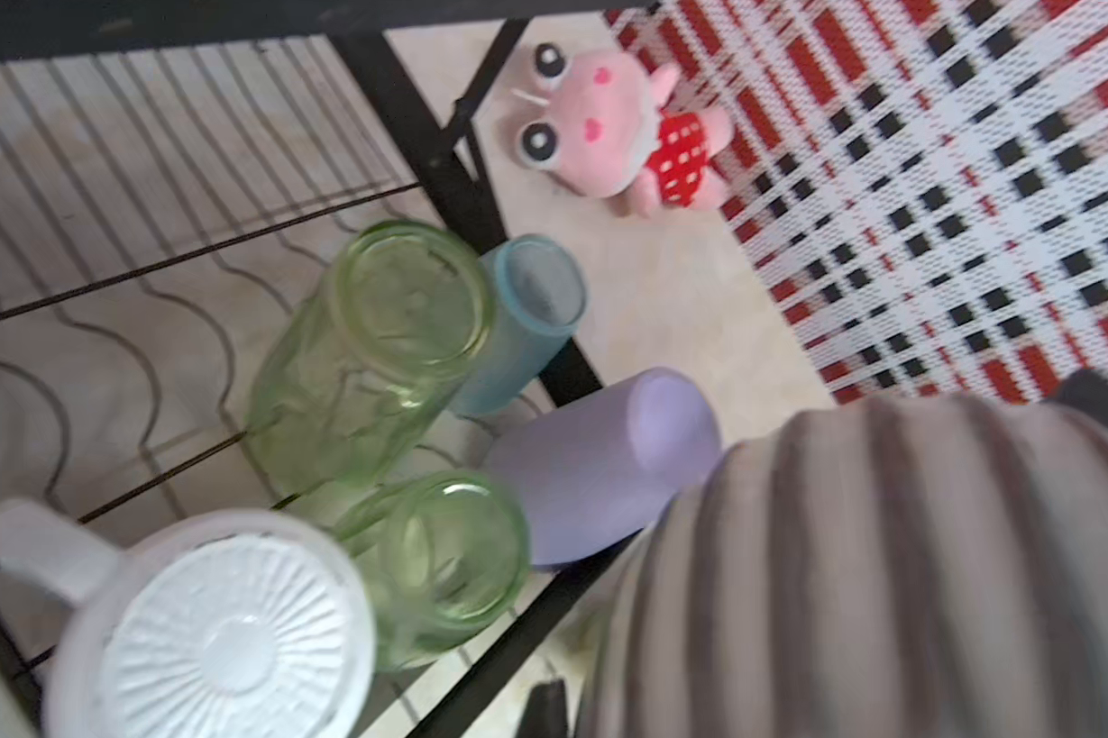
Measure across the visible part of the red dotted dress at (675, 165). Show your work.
Actual span ~ 8.2 cm
Edge pixels: (662, 202), (695, 113)
Span in pixels = sqrt((695 - 662)**2 + (202 - 113)**2) = 95 px
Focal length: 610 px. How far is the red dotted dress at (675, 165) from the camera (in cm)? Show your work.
Depth = focal length * actual span / span in pixels = 610 * 8.2 / 95 = 52.7 cm
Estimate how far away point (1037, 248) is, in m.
0.555
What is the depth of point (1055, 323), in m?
0.571
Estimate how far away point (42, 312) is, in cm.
27.0
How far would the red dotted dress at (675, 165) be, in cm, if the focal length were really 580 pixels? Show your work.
Depth = focal length * actual span / span in pixels = 580 * 8.2 / 95 = 50.1 cm
